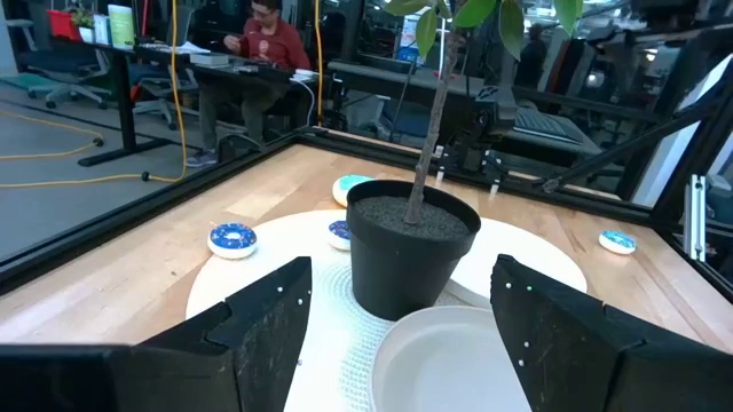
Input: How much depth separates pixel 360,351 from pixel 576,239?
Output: ~0.281m
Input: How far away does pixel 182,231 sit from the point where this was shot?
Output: ~0.418m
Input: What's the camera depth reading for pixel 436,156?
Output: ~0.776m
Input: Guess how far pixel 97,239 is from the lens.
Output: ~0.374m
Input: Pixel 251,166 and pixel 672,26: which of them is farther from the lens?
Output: pixel 251,166
